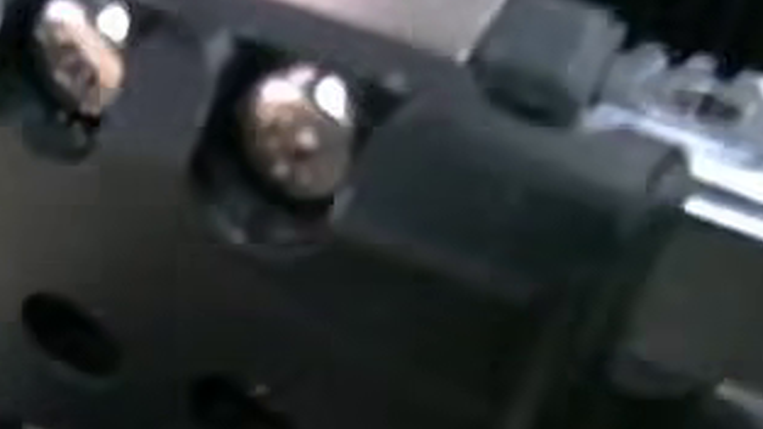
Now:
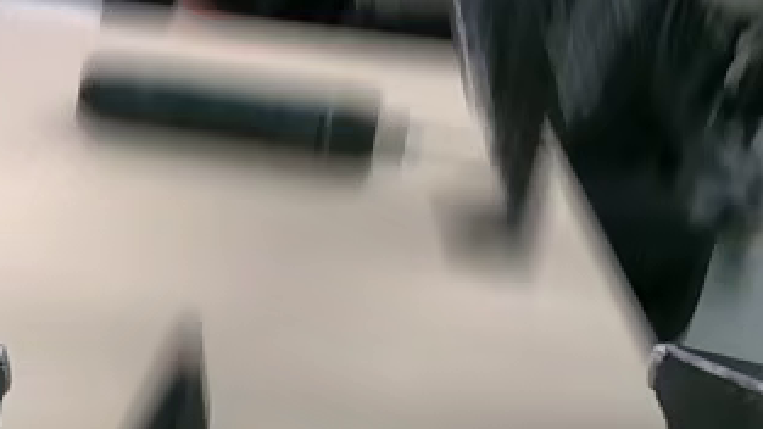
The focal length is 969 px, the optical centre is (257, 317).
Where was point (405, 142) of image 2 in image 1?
out of view
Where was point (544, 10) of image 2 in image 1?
out of view
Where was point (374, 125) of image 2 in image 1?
out of view
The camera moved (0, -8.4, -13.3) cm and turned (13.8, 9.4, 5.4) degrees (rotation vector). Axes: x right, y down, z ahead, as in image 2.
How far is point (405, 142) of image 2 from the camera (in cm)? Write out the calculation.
In image 1: out of view, so can't triangulate
Depth by eye ≈ 58.0 cm
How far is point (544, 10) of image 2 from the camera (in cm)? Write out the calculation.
In image 1: out of view, so can't triangulate
Depth by eye ≈ 21.0 cm
